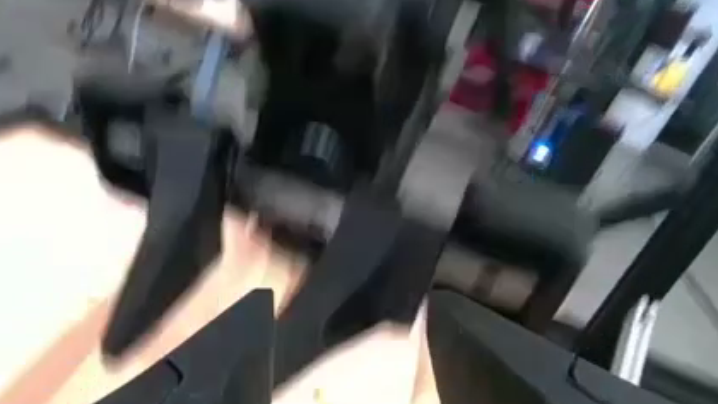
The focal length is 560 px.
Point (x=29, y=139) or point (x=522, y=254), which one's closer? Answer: Point (x=522, y=254).
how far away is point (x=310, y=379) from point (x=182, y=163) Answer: Around 330 mm.
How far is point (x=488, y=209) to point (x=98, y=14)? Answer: Around 3966 mm.
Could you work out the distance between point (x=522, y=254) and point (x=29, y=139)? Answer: Around 634 mm.
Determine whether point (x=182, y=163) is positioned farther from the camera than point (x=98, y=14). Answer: No.
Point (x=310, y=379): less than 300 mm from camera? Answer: No.
